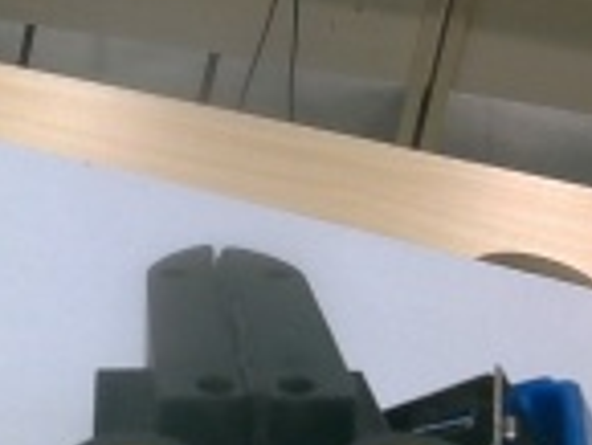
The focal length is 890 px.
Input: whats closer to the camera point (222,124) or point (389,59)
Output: Point (222,124).
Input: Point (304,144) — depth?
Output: Approximately 0.378 m.
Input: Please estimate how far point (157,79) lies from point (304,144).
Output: Approximately 1.282 m.
